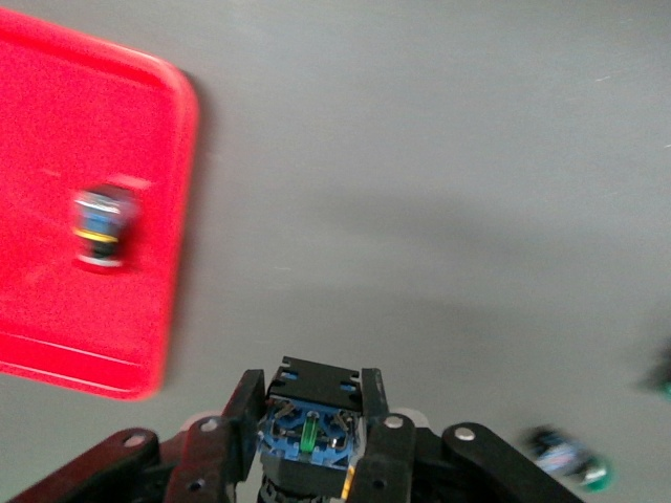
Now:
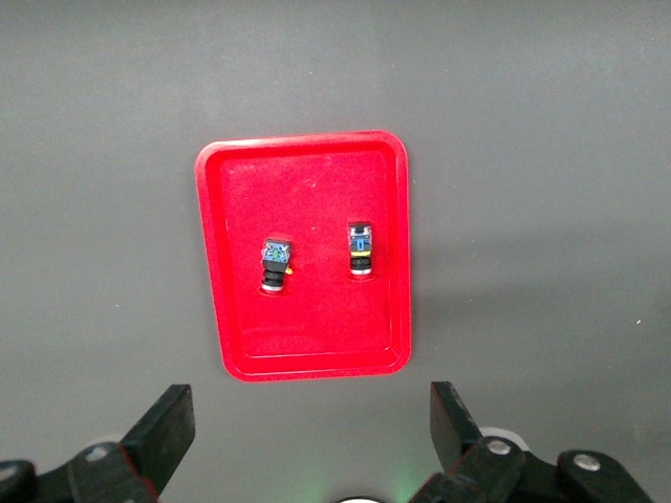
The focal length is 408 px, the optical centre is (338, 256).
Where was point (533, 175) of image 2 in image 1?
[387, 204]
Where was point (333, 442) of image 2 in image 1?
[53, 447]
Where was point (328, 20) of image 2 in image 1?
out of view
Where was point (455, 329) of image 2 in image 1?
[233, 367]
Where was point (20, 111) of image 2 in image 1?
out of view
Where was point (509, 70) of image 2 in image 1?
[394, 32]
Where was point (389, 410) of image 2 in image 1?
hidden
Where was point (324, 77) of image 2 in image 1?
out of view
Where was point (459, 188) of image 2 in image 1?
[278, 186]
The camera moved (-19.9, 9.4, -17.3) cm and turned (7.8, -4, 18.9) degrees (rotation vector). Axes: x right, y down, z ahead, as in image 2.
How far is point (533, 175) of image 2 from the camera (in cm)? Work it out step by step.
In image 1: (387, 204)
Lens distortion: small
Without the rotation = (387, 204) rotated by (-7.8, 4, -18.9) degrees = (405, 241)
Parallax in x = 405 - 533 = -128 px
Pixels from centre = 405 - 338 = 67 px
Depth = (focal length * move right - pixels from centre * move ahead) / parallax = (408 * (-19.9) - 67 * (-17.3)) / (-128) = (-8119.2 - (-1159.1)) / (-128) = -6960.1 / (-128) = 54.4 cm
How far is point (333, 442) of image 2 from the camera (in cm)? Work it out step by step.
In image 1: (53, 447)
Lens distortion: small
Without the rotation = (53, 447) rotated by (-7.8, 4, -18.9) degrees = (158, 594)
Parallax in x = 158 - 333 = -175 px
Pixels from centre = 158 - 338 = -180 px
Depth = (focal length * move right - pixels from centre * move ahead) / parallax = (408 * (-19.9) - (-180) * (-17.3)) / (-175) = (-8119.2 - 3114) / (-175) = -11233.2 / (-175) = 64.2 cm
